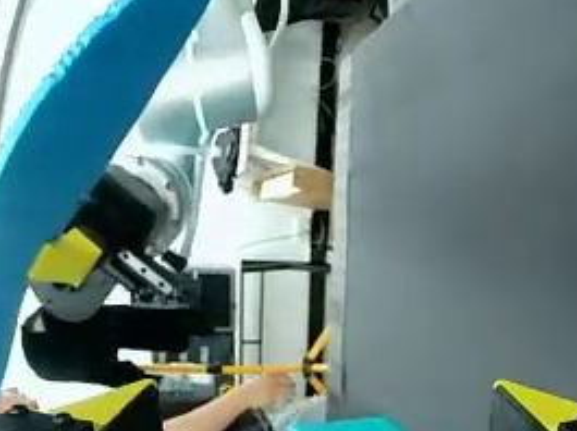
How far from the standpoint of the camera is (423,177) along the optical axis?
620mm

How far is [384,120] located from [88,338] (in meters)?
1.788

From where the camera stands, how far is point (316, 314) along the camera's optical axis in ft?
10.963

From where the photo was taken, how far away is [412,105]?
660 mm

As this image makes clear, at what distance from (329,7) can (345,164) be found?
153.4cm

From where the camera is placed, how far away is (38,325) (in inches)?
76.26

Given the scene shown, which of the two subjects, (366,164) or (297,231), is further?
(297,231)

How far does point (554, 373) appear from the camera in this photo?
35.2 centimetres

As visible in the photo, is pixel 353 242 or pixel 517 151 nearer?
pixel 517 151

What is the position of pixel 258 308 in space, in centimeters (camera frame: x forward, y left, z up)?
(319.1, 21.9, -64.9)

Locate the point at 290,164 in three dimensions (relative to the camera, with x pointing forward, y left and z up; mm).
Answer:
(2677, -11, 298)

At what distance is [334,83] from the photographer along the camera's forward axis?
3440mm

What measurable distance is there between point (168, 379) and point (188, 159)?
2.490 meters

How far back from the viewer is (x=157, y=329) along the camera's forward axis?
216.4cm

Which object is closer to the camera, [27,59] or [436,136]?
[436,136]

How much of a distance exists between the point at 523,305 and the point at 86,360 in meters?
1.984

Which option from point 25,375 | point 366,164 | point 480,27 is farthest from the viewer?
point 25,375

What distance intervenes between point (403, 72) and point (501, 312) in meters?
0.418

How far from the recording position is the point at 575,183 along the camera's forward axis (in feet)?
1.138

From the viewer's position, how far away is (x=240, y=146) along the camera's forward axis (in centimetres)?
266.8

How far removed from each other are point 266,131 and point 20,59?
192.3 cm

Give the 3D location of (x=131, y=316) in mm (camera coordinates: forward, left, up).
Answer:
(2099, 762, -484)

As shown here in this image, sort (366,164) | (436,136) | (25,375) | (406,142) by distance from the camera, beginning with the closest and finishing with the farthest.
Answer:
1. (436,136)
2. (406,142)
3. (366,164)
4. (25,375)
